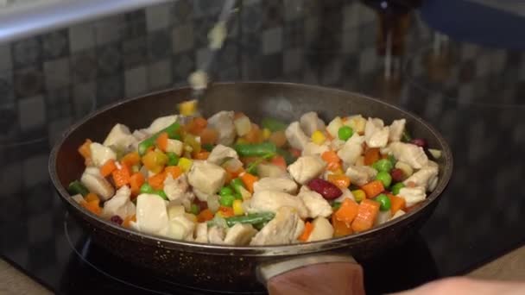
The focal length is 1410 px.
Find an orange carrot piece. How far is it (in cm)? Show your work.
Pixel: (365, 215)
Edges: (357, 231), (374, 201)
Apparent size = √((374 − 357)² + (231 − 201)²) = 34 px
Actual size ≈ 2.2 cm
Depth = focal length × actual size ÷ apparent size = 1410 × 2.2 ÷ 34 = 91.2 cm
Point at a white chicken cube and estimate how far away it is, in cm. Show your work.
Pixel: (275, 203)
Edges: (250, 200), (306, 207)
Apparent size = √((306 − 250)² + (207 − 200)²) = 56 px
Actual size ≈ 3.5 cm
Depth = focal length × actual size ÷ apparent size = 1410 × 3.5 ÷ 56 = 88.1 cm
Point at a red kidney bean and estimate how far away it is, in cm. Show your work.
Pixel: (325, 189)
Edges: (308, 182), (340, 195)
Apparent size = √((340 − 308)² + (195 − 182)²) = 35 px
Actual size ≈ 2.3 cm
Depth = focal length × actual size ÷ apparent size = 1410 × 2.3 ÷ 35 = 92.7 cm
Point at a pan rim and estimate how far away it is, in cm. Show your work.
Pixel: (252, 249)
Edges: (59, 194), (449, 180)
Apparent size = √((449 − 59)² + (194 − 180)²) = 390 px
Actual size ≈ 23.2 cm
Depth = focal length × actual size ÷ apparent size = 1410 × 23.2 ÷ 390 = 83.9 cm
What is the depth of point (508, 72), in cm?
121.8
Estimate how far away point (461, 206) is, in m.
0.993
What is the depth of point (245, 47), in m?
1.231
